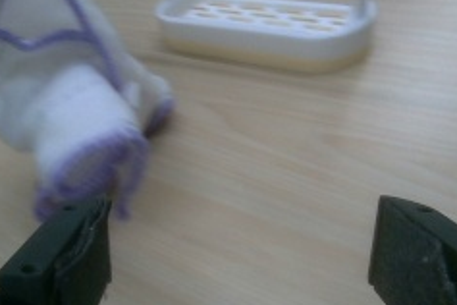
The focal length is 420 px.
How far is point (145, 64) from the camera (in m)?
0.330
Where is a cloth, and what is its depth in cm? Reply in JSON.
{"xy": [70, 101], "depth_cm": 19.0}
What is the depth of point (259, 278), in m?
0.183
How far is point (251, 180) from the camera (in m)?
0.223
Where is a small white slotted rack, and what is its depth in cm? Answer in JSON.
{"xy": [282, 33], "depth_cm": 26.6}
